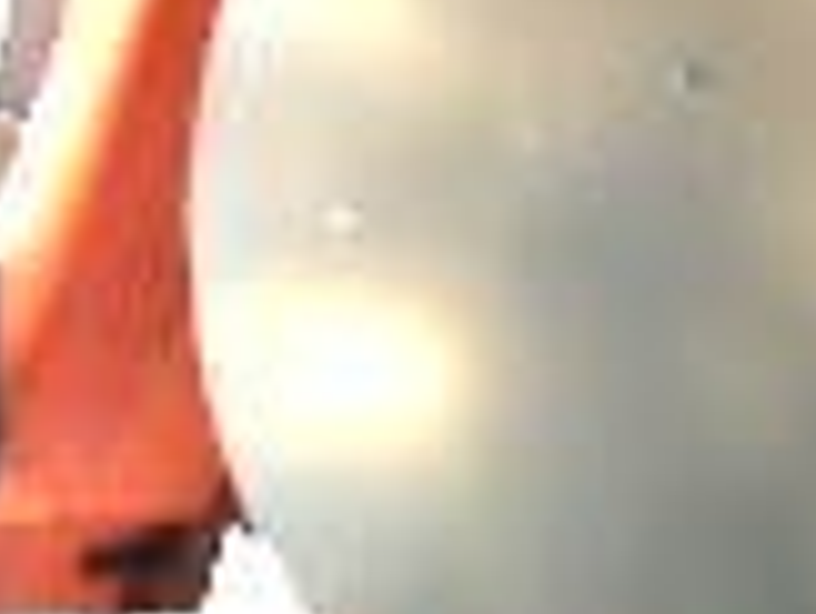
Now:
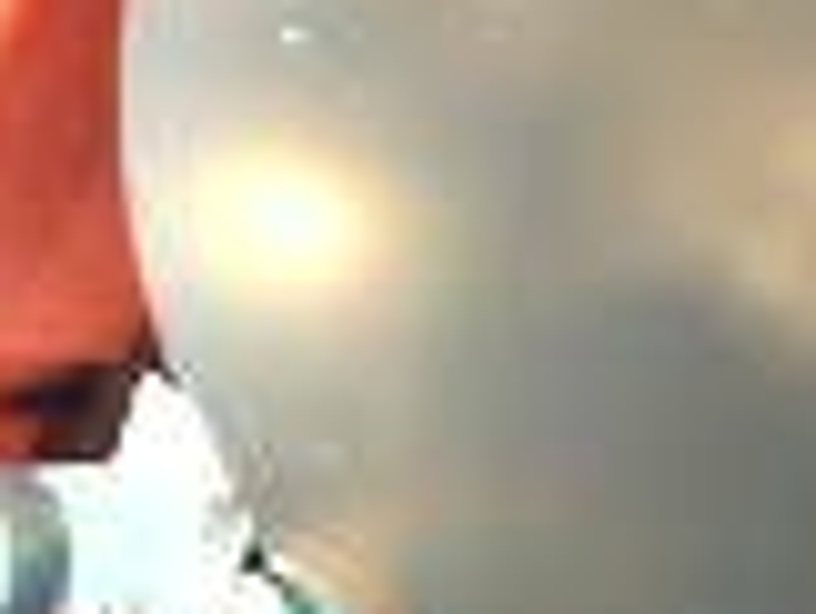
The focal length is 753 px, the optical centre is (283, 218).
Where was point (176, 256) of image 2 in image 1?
[249, 416]
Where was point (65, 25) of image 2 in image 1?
[133, 195]
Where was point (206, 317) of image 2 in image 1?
[281, 469]
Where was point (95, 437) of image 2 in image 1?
[182, 591]
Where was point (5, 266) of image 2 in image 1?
[86, 428]
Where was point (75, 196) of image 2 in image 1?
[151, 359]
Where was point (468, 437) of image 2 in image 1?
[530, 564]
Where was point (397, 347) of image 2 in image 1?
[460, 486]
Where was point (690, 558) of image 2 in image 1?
out of view
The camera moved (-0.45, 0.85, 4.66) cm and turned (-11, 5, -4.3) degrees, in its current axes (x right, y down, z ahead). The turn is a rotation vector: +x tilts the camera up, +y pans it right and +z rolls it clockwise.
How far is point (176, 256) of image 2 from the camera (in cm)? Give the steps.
In image 1: (249, 416)
Lens distortion: small
With the camera's turn undone = (249, 416) rotated by (11, -5, 4.3) degrees = (176, 263)
Parallax in y = 263 - 256 = 7 px, too small to triangulate
Estimated depth: about 46.2 cm
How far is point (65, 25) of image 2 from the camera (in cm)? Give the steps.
In image 1: (133, 195)
Lens distortion: small
With the camera's turn undone = (133, 195) rotated by (11, -5, 4.3) degrees = (66, 31)
Parallax in y = 31 - 25 = 6 px, too small to triangulate
Estimated depth: about 98.6 cm
